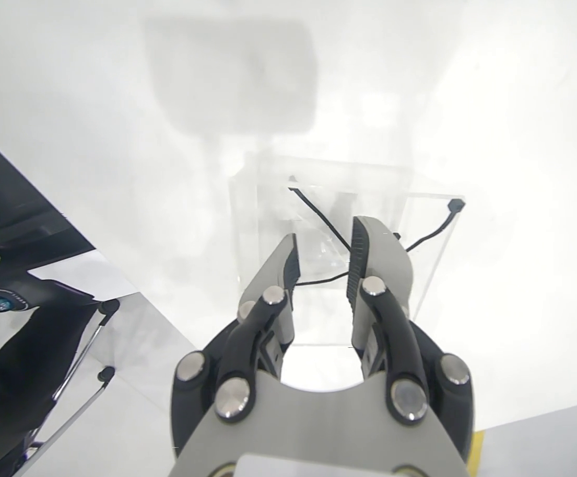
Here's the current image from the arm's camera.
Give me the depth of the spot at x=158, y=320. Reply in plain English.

Looking through the camera, the spot at x=158, y=320 is about 45.4 inches away.

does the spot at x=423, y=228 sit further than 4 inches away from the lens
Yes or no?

Yes

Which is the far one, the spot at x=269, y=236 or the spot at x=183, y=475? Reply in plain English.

Of the pair the spot at x=269, y=236 and the spot at x=183, y=475, the one farther out is the spot at x=269, y=236.

